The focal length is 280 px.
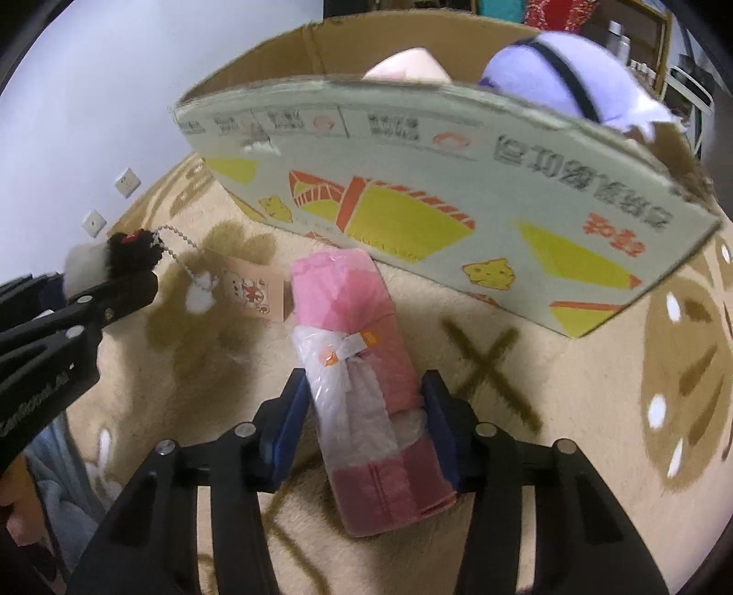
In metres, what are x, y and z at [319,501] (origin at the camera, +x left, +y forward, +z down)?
(0.023, 0.113, 0.097)

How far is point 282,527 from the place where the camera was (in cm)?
10.7

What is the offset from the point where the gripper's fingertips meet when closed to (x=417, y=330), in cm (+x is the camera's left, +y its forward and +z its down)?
(-2.5, 1.2, -2.3)

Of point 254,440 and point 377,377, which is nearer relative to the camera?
point 254,440

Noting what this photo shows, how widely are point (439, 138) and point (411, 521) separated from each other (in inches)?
4.90

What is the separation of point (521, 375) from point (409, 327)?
0.207 ft

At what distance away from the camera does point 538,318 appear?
12.4 cm

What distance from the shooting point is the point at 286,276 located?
16.9 centimetres

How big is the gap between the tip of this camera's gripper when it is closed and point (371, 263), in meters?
0.059

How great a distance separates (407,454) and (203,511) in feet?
0.434

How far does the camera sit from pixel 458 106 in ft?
0.175

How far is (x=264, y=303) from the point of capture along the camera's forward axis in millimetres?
161

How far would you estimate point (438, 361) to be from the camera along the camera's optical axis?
0.437ft

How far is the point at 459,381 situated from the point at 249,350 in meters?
0.115

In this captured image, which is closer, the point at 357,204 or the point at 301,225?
the point at 357,204

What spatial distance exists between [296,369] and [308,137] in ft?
0.303

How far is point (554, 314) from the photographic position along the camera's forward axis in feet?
0.371

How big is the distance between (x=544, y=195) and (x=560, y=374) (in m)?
0.098

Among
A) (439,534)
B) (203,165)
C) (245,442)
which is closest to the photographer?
(245,442)

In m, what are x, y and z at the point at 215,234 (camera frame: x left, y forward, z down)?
(0.120, 0.198, -0.055)

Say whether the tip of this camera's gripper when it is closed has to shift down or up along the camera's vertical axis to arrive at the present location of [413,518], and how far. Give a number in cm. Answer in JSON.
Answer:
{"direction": "down", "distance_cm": 4.1}

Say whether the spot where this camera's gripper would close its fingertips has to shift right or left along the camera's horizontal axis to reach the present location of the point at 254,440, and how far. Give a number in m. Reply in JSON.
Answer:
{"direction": "left", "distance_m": 0.034}

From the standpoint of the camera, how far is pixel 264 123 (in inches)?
3.46

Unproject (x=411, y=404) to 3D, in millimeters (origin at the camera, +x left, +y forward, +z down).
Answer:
(-17, 102, 39)

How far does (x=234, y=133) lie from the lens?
0.100 metres

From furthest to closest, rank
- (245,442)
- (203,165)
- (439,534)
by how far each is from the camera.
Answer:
(203,165), (439,534), (245,442)

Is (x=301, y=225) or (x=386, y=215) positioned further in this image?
(x=301, y=225)
